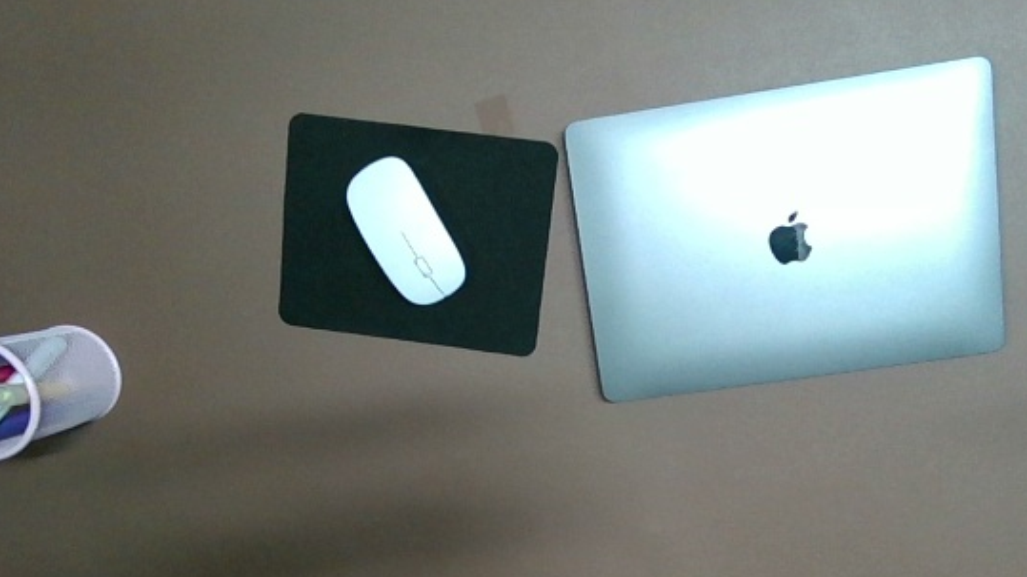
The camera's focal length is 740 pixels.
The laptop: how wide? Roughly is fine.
21cm
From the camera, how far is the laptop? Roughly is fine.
54cm
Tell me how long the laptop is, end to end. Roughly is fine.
30cm
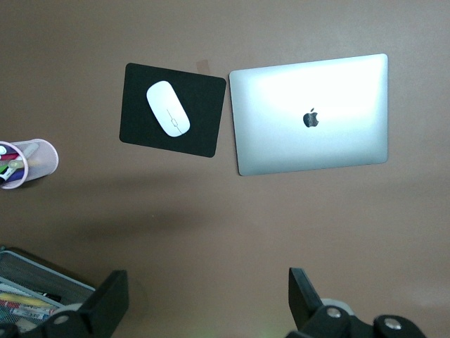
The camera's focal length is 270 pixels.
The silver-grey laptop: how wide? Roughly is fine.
21cm
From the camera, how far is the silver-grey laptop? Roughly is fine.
54cm
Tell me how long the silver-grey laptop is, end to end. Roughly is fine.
30cm
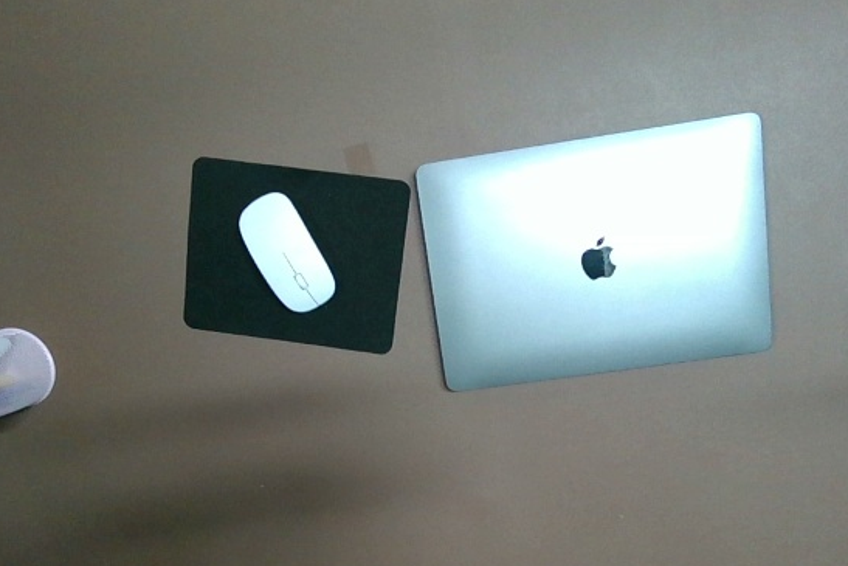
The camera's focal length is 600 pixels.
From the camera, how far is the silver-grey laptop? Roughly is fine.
54cm
